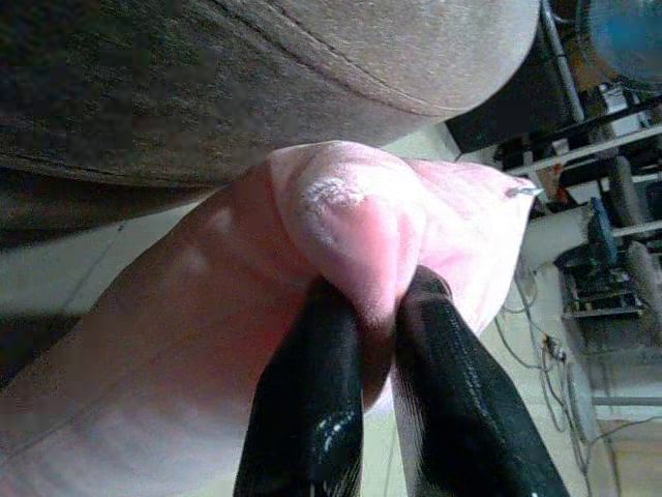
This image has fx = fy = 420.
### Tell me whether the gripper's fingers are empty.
No, they're holding something.

### Please compare point x=501, y=413 and point x=217, y=217 and say which is nearer to the camera. Return JSON.
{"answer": "point x=501, y=413"}

### which is nearer, point x=347, y=399 or point x=127, y=457
Return JSON.
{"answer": "point x=347, y=399"}

### how far is it the pink fabric at x=342, y=206 to point x=377, y=393
In millimetres, please. Return JSON.
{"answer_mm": 38}

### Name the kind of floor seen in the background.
A pale tiled floor.

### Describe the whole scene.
Two black gripper fingers pinch a bunched part of a pale pink cloth. A brownish-grey upholstered piece with visible seams is beside it. Behind are a pale tiled floor, loose cables and cluttered shelving or equipment.

### the depth at the pink fabric at x=342, y=206, in millimetres? Return JSON.
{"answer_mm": 72}

